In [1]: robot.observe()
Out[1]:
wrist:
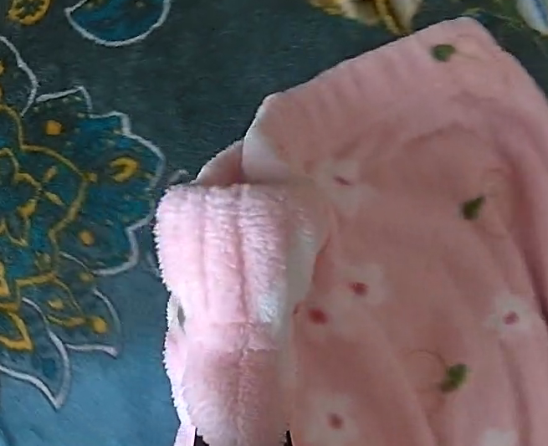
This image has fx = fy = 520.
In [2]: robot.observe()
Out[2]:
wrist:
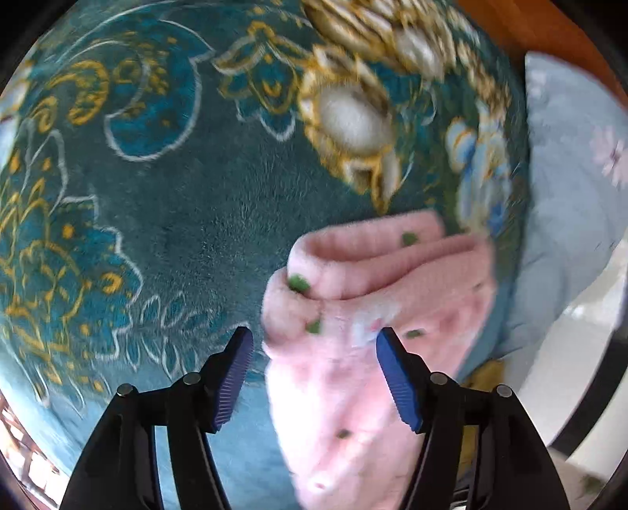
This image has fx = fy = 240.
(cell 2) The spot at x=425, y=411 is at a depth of 6 centimeters.
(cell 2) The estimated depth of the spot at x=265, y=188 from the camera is 13 centimeters.
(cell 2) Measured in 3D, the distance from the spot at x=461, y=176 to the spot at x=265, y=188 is 20 centimeters.
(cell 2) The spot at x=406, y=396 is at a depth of 7 centimeters.
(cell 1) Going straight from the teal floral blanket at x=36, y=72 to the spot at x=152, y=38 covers 6 centimeters.
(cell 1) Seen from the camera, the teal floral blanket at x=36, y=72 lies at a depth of 23 centimeters.
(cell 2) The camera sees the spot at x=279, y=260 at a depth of 15 centimeters.
